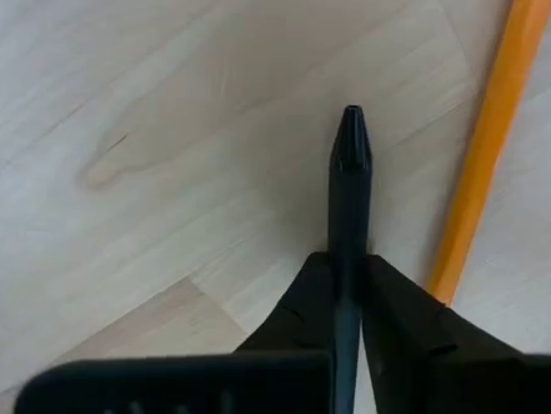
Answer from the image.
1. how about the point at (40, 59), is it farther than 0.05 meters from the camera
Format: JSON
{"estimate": true}
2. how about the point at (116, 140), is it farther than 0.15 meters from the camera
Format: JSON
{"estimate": false}
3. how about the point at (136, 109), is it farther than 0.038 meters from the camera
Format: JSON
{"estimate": true}
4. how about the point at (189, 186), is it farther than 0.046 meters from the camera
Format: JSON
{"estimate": true}
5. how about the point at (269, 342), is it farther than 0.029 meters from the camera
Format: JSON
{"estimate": true}
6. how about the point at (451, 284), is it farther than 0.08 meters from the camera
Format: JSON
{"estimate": true}
